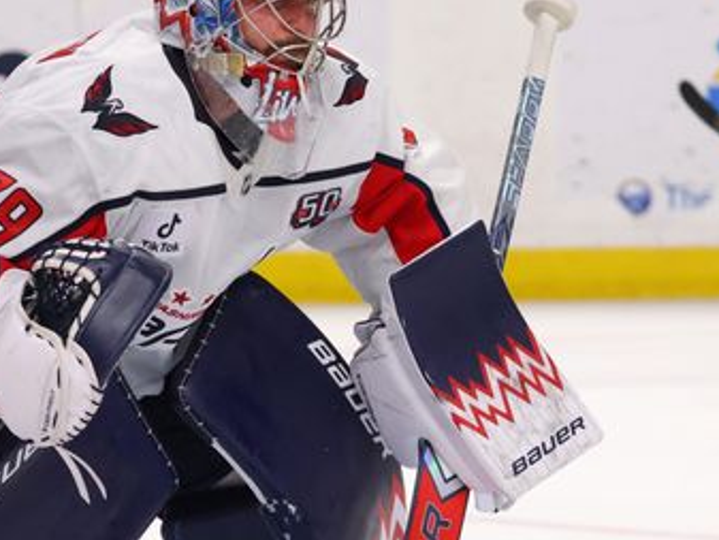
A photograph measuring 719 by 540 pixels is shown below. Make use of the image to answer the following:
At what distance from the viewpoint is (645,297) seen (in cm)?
1455

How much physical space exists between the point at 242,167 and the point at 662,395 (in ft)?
20.4

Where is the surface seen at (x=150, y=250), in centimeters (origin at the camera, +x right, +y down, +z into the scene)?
(-19, -2, 510)

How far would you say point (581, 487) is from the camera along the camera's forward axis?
920 cm

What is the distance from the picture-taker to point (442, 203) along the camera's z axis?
5.53 m

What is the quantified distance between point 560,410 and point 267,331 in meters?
0.30

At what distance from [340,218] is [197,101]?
0.51 meters

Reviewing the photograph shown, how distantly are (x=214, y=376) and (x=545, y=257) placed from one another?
360 inches

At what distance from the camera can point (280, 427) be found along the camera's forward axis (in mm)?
5299

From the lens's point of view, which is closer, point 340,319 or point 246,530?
point 246,530

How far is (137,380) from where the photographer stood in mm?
5378

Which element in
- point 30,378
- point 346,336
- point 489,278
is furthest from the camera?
point 346,336

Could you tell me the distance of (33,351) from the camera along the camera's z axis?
14.9 ft

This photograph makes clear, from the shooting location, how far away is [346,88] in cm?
537

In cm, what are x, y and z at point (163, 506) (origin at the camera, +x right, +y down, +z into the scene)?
(-19, 23, 540)

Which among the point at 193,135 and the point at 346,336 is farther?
the point at 346,336

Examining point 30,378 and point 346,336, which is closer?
point 30,378

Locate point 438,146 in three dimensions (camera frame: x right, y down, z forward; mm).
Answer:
(80, -125, 5655)

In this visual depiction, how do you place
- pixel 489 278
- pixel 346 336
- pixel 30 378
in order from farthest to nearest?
pixel 346 336
pixel 489 278
pixel 30 378

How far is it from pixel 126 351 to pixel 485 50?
9.02m

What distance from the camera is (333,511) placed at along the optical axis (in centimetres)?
534

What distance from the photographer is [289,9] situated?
5064mm

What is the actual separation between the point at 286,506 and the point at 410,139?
18.3 inches
